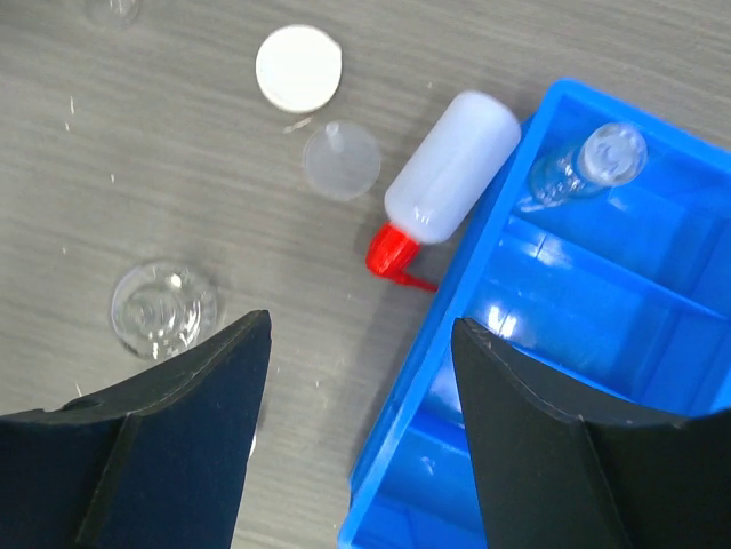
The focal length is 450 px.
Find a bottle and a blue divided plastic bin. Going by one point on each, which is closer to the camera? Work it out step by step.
Bottle: pixel (471, 142), depth ≈ 31.5 cm
Blue divided plastic bin: pixel (605, 286), depth ≈ 36.8 cm
Depths: 31.5 < 36.8
Closer to the camera: bottle
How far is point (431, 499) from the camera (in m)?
0.377
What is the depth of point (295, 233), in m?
0.370
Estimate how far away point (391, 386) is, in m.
0.377
